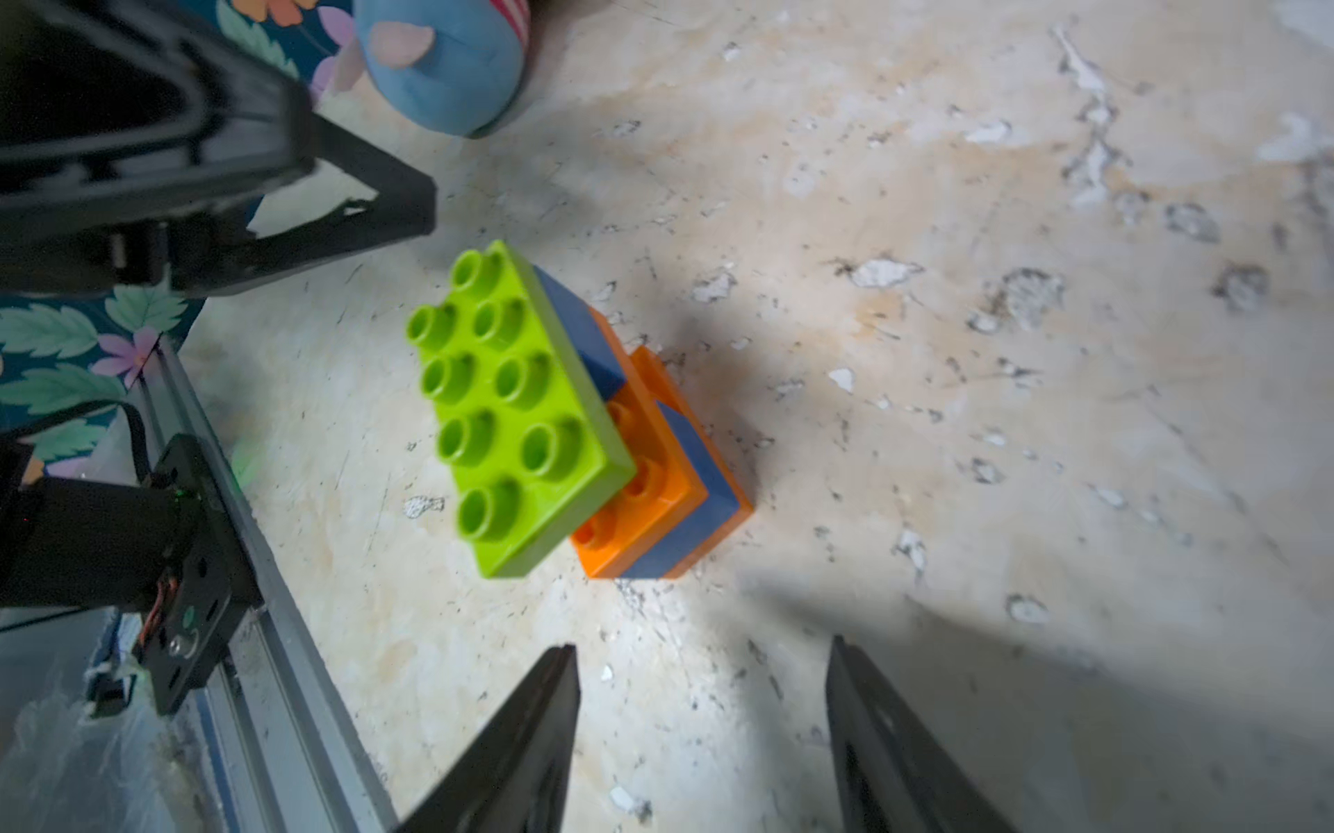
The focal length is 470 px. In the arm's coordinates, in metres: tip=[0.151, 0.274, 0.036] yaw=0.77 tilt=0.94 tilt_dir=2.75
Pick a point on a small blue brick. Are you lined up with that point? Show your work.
Small blue brick: pixel (720, 505)
Where the gripper would land, going straight down: (740, 660)
Error right in the image ≈ 0.004 m
Error up in the image ≈ 0.033 m
Image right, in the arm's axes = (cos(yaw), sin(yaw)) = (cos(0.77), sin(0.77)) = (0.718, 0.696)
Image up, in the arm's axes = (-sin(yaw), cos(yaw)) = (-0.696, 0.718)
Move = error right * image right + error up * image up = 0.004 * (0.718, 0.696) + 0.033 * (-0.696, 0.718) = (-0.020, 0.026) m
Goal = tip + move = (0.151, 0.274) + (-0.020, 0.026) = (0.131, 0.300) m
Length of the move = sqrt((-0.020)^2 + 0.026^2) = 0.033 m
Lined up (within 0.02 m)? 0.033 >= 0.02, so no
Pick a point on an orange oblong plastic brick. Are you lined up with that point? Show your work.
Orange oblong plastic brick: pixel (664, 493)
Where the gripper would land, going straight down: (740, 660)
Error right in the image ≈ 0.000 m
Error up in the image ≈ 0.033 m
Image right, in the arm's axes = (cos(yaw), sin(yaw)) = (cos(0.77), sin(0.77)) = (0.718, 0.696)
Image up, in the arm's axes = (-sin(yaw), cos(yaw)) = (-0.696, 0.718)
Move = error right * image right + error up * image up = 0.000 * (0.718, 0.696) + 0.033 * (-0.696, 0.718) = (-0.023, 0.024) m
Goal = tip + move = (0.151, 0.274) + (-0.023, 0.024) = (0.128, 0.298) m
Length of the move = sqrt((-0.023)^2 + 0.024^2) = 0.033 m
Lined up (within 0.02 m)? 0.033 >= 0.02, so no
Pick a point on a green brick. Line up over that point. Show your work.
Green brick: pixel (530, 443)
Where the gripper would land, going straight down: (740, 660)
Error right in the image ≈ -0.008 m
Error up in the image ≈ 0.036 m
Image right, in the arm's axes = (cos(yaw), sin(yaw)) = (cos(0.77), sin(0.77)) = (0.718, 0.696)
Image up, in the arm's axes = (-sin(yaw), cos(yaw)) = (-0.696, 0.718)
Move = error right * image right + error up * image up = -0.008 * (0.718, 0.696) + 0.036 * (-0.696, 0.718) = (-0.031, 0.020) m
Goal = tip + move = (0.151, 0.274) + (-0.031, 0.020) = (0.120, 0.294) m
Length of the move = sqrt((-0.031)^2 + 0.020^2) = 0.037 m
Lined up to begin with (within 0.02 m)? 0.037 >= 0.02, so no
